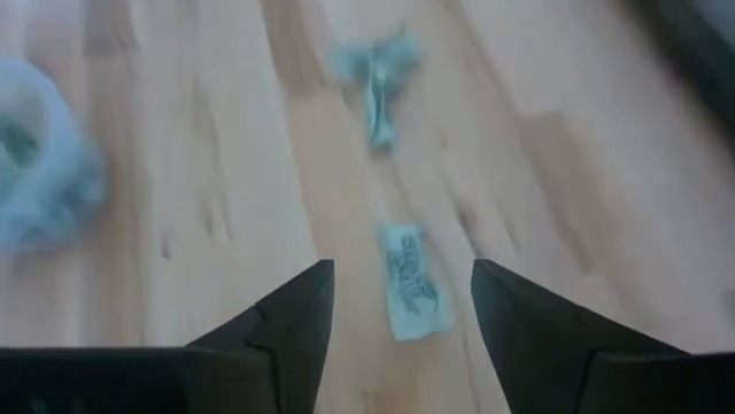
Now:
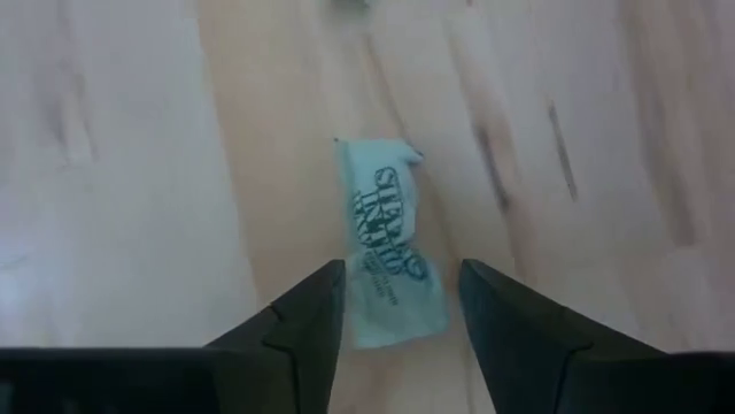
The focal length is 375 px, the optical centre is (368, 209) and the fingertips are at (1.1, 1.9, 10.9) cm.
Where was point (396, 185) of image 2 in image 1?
[414, 247]
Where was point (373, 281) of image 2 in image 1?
[404, 301]
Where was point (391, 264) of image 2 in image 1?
[414, 290]
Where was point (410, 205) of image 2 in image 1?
[422, 257]
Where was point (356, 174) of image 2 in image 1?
[390, 242]
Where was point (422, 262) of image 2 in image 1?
[432, 288]
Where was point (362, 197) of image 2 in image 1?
[394, 254]
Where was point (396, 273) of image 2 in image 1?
[417, 295]
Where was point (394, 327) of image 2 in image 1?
[418, 327]
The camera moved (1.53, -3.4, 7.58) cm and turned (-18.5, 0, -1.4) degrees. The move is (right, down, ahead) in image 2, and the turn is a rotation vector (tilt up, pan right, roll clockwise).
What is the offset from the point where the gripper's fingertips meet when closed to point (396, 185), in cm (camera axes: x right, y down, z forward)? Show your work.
Match in image 1: (414, 247)
Lens distortion: small
Corrected for the turn = (414, 247) rotated by (18.5, 0, 1.4) degrees = (415, 126)
Shift in y = 126 - 185 = -59 px
Pixels from centre = 126 - 209 = -83 px
Depth = (focal length · move down - pixels from centre · move ahead) / shift = (375 · (-3.4) - (-83) · 7.58) / (-59) = (-1275 - (-629.14)) / (-59) = -645.86 / (-59) = 10.9 cm
Right of the camera = (x - centre x) · depth / focal length = (396 - 368) · 10.9 / 375 = 0.8 cm
Down from the camera = (y - centre y) · depth / focal length = (185 - 209) · 10.9 / 375 = -0.7 cm
From the fingertips = (right, down, depth) - fingertips = (0.8, -0.7, 10.9) - (1.1, 1.9, 10.9) = (-0.3, -2.6, 0.0) cm
Between the fingers? no
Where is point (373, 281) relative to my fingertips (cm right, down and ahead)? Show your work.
Match in image 1: (404, 301)
Lens distortion: small
Corrected for the turn = (404, 301) rotated by (18.5, 0, 1.4) degrees = (402, 179)
Shift in y = 179 - 281 = -102 px
Pixels from centre = 179 - 209 = -30 px
Depth = (focal length · move down - pixels from centre · move ahead) / shift = (375 · (-3.4) - (-30) · 7.58) / (-102) = (-1275 - (-227.4)) / (-102) = -1047.6 / (-102) = 10.3 cm
Right of the camera = (x - centre x) · depth / focal length = (373 - 368) · 10.3 / 375 = 0.1 cm
Down from the camera = (y - centre y) · depth / focal length = (281 - 209) · 10.3 / 375 = 2.0 cm
From the fingertips = (right, down, depth) - fingertips = (0.1, 2.0, 10.3) - (1.1, 1.9, 10.9) = (-1.0, 0.1, -0.6) cm
Between the fingers? yes
